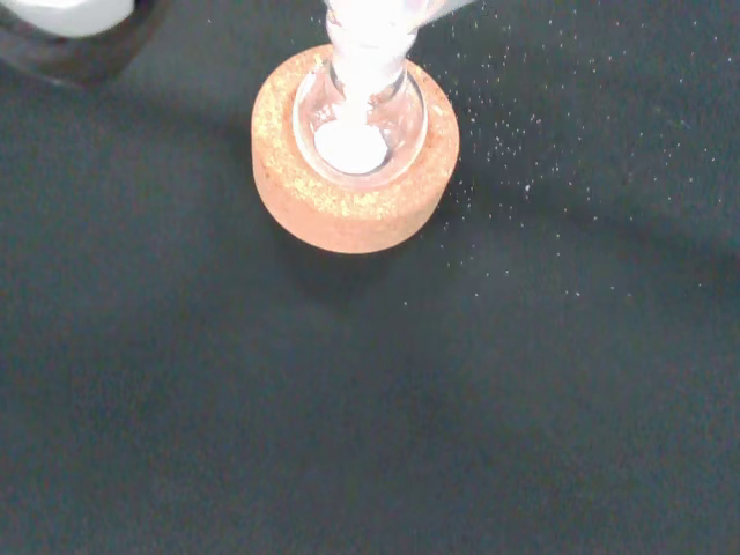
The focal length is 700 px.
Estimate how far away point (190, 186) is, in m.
0.277
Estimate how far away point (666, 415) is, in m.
0.273
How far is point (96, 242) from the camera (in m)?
0.263
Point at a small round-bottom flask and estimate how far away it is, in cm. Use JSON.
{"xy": [359, 109], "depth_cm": 24.5}
